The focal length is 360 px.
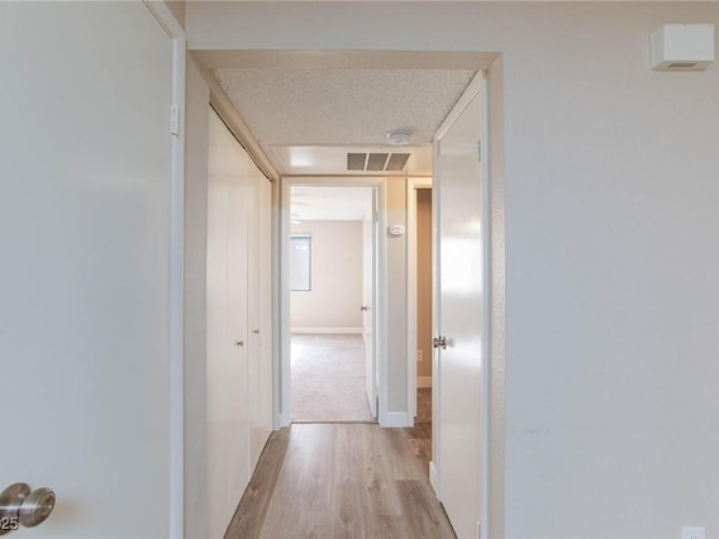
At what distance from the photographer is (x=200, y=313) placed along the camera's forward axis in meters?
1.34

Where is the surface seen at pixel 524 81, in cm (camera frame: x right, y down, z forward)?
(57, -65, 126)

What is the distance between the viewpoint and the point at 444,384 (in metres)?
2.00

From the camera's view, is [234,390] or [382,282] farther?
[382,282]

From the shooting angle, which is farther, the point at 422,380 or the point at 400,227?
the point at 422,380

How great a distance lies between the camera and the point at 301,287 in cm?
799

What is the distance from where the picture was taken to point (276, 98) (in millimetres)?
1662

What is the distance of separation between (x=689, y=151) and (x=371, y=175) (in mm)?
2173

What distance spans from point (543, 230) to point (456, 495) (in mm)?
1390

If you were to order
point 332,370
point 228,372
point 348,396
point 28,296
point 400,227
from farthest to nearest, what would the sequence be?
point 332,370, point 348,396, point 400,227, point 228,372, point 28,296

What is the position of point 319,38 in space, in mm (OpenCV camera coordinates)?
(-141, -802, 1251)

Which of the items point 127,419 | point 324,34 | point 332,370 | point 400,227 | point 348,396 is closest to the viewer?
point 127,419

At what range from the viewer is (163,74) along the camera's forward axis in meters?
1.09

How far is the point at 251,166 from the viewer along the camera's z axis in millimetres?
2282

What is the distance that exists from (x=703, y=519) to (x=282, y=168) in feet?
9.68

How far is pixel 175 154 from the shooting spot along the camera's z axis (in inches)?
45.7

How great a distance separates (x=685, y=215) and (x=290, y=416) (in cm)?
302

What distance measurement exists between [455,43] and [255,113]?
103cm

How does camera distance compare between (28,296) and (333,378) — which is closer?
(28,296)

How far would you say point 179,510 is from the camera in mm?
1158

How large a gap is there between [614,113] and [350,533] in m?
2.17

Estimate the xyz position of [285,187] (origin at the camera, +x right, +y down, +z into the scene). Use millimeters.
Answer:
(-640, -698, 3078)

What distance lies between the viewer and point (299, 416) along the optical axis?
10.9 feet
